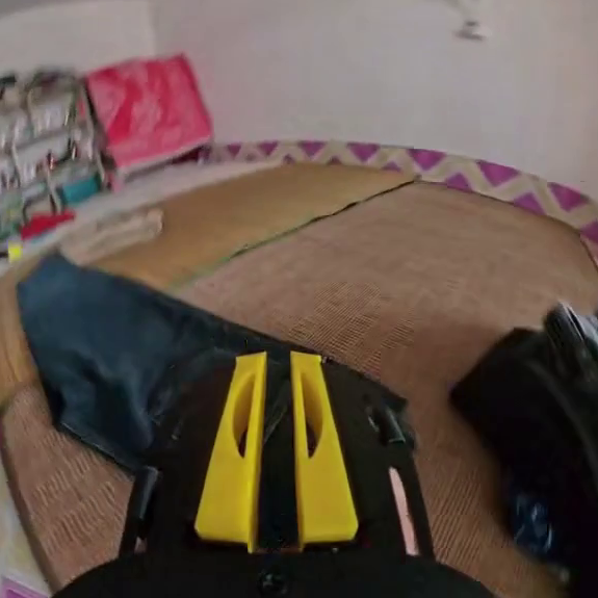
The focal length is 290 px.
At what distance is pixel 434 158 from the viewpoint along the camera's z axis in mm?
1888

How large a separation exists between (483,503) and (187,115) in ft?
12.28

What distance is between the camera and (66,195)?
249.5 centimetres

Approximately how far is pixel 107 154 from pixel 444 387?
3409 mm

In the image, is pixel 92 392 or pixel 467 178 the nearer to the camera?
pixel 92 392

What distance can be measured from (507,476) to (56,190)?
383.0cm

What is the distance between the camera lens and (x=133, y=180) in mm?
2709

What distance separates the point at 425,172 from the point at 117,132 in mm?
2834

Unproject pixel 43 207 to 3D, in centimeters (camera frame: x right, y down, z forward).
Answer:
(-263.5, -111.1, 235.3)

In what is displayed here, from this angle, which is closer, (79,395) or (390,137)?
(79,395)

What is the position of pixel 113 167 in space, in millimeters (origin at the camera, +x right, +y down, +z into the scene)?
(-1829, -1414, 2534)

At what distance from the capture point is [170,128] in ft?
9.05

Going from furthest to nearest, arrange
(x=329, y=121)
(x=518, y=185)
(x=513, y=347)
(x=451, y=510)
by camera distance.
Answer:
(x=329, y=121) > (x=518, y=185) > (x=513, y=347) > (x=451, y=510)

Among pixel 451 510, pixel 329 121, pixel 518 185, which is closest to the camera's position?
pixel 451 510

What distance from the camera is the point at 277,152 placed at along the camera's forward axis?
2684 mm

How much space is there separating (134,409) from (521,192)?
2.29 metres

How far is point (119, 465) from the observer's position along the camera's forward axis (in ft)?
1.00

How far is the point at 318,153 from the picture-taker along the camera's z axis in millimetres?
2435

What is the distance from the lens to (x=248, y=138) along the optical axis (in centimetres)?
280.8

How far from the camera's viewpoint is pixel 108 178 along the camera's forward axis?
264.4 centimetres

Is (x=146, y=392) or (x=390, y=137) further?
(x=390, y=137)

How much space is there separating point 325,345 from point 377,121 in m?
2.16

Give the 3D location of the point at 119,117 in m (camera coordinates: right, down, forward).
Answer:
(-1.751, -1.937, 2.395)
